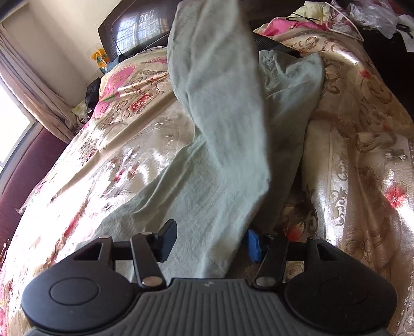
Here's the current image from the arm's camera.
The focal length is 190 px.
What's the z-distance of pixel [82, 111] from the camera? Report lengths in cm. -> 164.2
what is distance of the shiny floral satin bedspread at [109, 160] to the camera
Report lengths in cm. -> 44.2
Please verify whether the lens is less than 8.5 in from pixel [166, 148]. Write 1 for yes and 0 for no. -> 0
